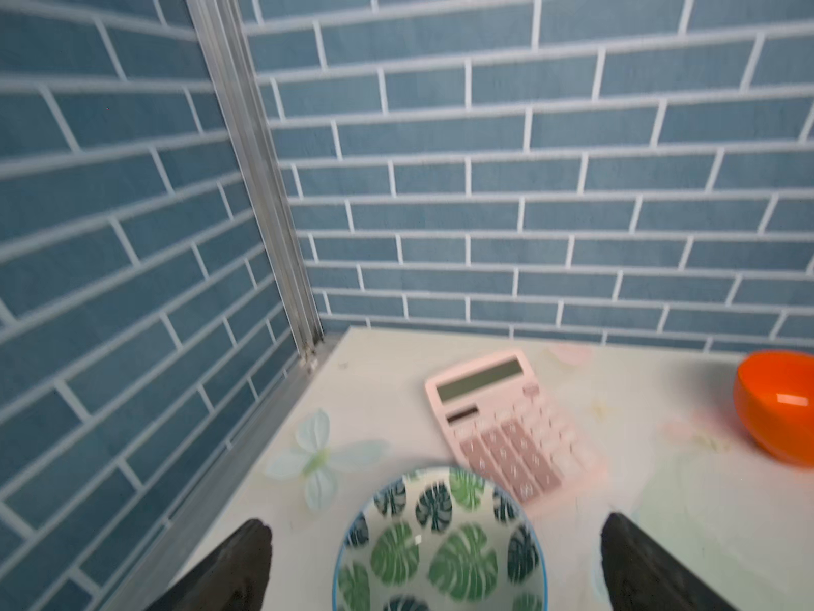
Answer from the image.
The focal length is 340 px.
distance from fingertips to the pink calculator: 23.0 cm.
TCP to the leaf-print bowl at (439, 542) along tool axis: 9.5 cm.
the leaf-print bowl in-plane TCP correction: Right 0.4 cm and down 15.6 cm.
